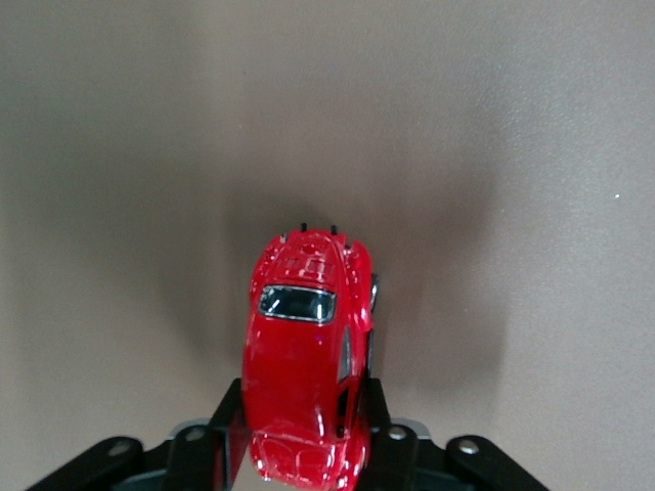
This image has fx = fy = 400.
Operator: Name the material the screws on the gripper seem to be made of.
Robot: Metal
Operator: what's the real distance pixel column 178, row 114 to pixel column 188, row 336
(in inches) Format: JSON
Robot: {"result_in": 3.7}
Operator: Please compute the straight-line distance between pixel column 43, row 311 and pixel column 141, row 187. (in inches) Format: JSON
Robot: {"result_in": 3.6}
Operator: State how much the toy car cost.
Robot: Can't tell from the photo
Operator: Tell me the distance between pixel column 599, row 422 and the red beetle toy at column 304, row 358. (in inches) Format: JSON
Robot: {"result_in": 4.3}
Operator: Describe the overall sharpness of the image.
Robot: Slightly soft and grainy
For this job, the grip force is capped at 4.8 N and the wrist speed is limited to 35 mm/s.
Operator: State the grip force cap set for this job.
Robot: The grip force is capped at 4.8 N.
